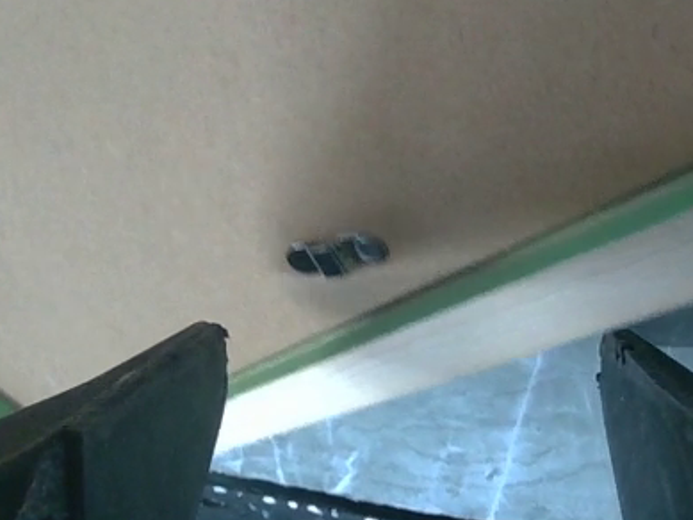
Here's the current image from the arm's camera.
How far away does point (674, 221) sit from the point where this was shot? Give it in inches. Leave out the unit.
4.6
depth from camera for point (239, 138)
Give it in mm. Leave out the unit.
155
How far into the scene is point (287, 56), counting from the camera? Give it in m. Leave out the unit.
0.135
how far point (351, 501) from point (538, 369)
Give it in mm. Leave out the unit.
109
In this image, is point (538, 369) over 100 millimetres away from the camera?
Yes.
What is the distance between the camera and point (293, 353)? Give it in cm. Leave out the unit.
19.8
